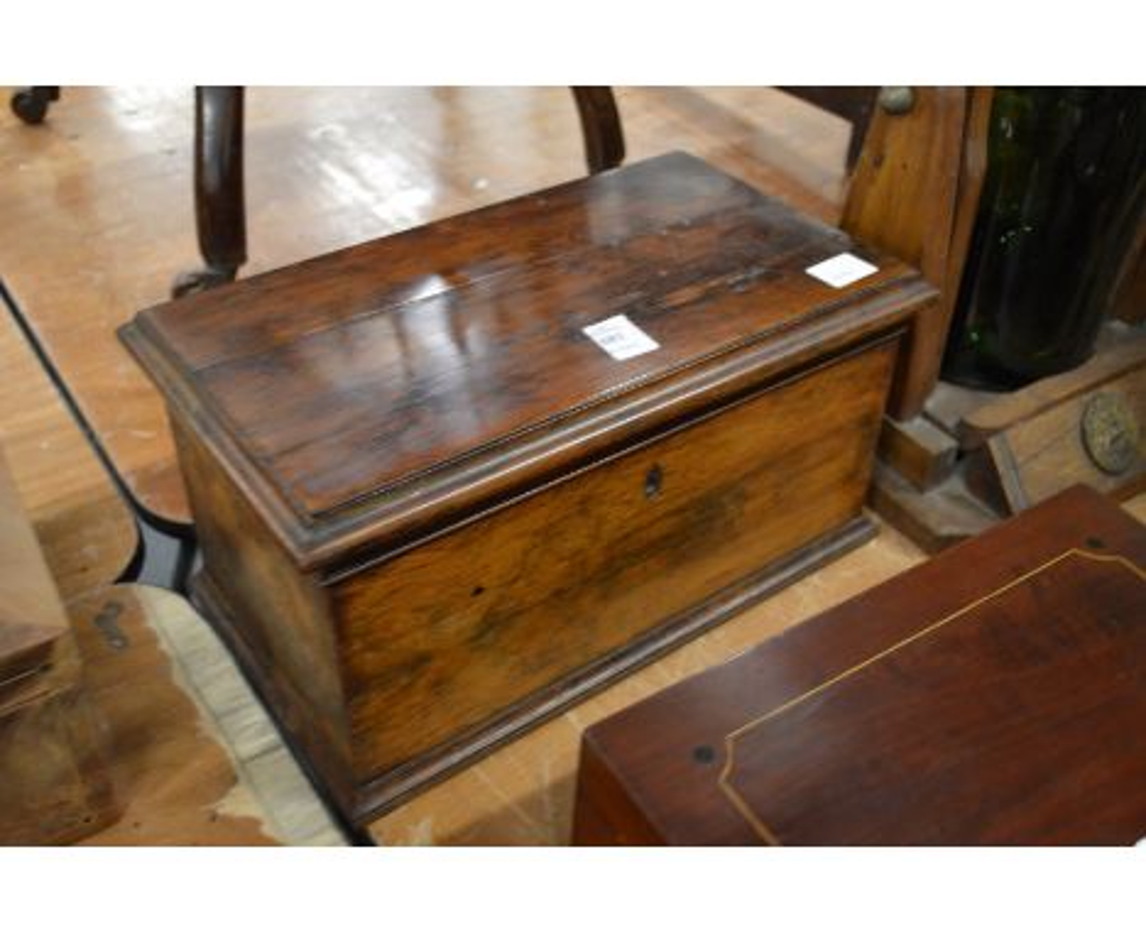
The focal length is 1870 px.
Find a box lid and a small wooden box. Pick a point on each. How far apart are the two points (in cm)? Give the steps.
Box lid: pixel (498, 346), depth: about 74.4 cm
Small wooden box: pixel (520, 456), depth: about 69.6 cm
Difference in the image plane: about 4.5 cm
Depth difference = 74.4 - 69.6 = 4.8 cm
Distance = sqrt(difference in the image plane^2 + depth difference^2) = sqrt(4.5^2 + 4.8^2) = 6.6 cm
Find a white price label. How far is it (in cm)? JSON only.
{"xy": [620, 338], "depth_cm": 75.1}
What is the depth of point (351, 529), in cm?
66.2
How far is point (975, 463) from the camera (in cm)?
88.4
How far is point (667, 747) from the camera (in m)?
0.64
